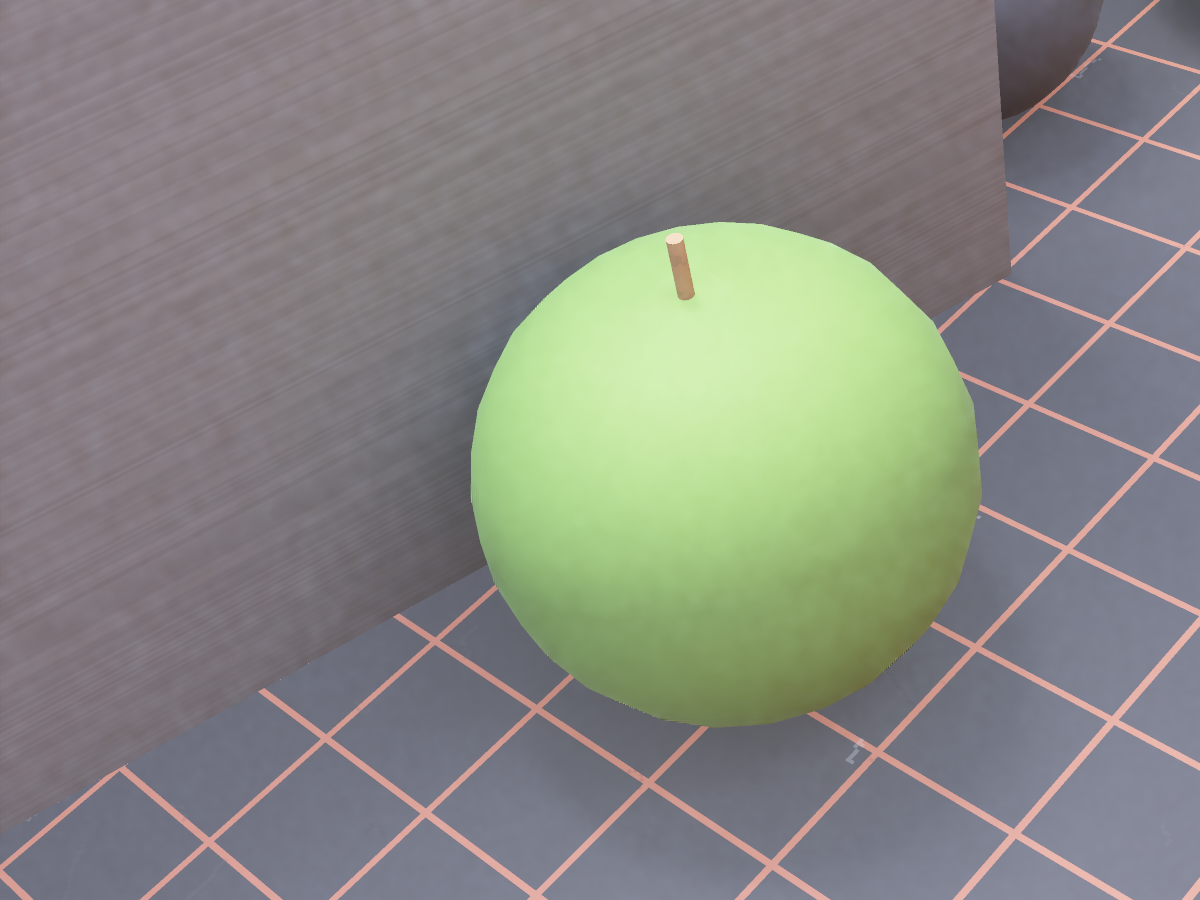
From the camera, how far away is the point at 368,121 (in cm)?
28.6

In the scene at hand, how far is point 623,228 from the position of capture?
1.056 feet

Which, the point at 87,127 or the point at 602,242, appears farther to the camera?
the point at 602,242

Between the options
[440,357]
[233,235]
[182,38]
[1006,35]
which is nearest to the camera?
[182,38]

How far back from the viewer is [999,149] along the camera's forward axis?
0.36 meters

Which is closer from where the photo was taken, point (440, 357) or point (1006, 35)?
point (440, 357)

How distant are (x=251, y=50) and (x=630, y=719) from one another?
121 millimetres

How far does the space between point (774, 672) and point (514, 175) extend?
88 millimetres

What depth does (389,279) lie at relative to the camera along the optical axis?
30.4 centimetres

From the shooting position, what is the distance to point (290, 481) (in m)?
0.32

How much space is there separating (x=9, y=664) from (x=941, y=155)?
182 millimetres

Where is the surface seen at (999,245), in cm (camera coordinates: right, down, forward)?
(7.6, -3.9, 37.1)

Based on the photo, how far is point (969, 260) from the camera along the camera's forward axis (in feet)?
1.21

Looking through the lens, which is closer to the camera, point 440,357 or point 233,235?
point 233,235

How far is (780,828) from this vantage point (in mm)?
296

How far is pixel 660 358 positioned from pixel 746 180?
0.07 meters

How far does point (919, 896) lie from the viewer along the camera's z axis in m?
0.28

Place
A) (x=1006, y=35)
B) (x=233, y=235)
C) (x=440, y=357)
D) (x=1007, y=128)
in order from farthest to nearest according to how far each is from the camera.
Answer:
(x=1007, y=128)
(x=1006, y=35)
(x=440, y=357)
(x=233, y=235)

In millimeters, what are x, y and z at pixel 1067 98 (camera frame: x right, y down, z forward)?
(99, -74, 414)

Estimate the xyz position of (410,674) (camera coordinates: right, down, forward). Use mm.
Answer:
(-32, 38, 333)

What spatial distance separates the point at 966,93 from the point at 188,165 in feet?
0.47

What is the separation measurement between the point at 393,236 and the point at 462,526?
62 millimetres

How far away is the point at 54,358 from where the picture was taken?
0.28 m
